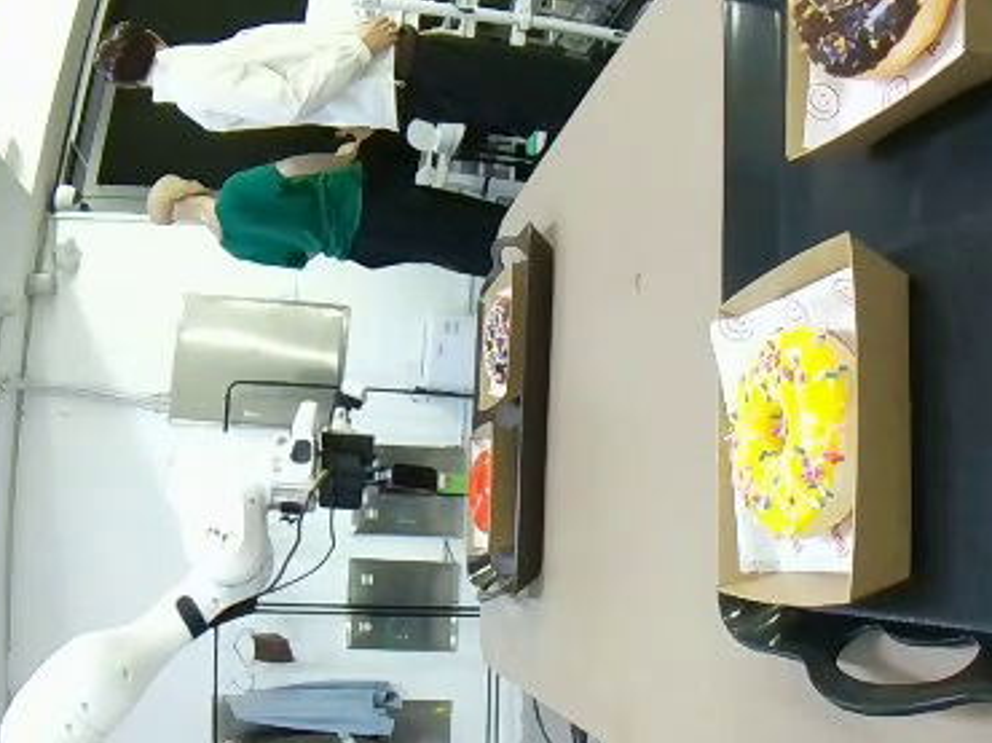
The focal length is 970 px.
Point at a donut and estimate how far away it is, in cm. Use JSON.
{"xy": [789, 433], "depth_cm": 40.3}
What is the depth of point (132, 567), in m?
4.061
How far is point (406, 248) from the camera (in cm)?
303.3
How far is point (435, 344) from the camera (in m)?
4.484
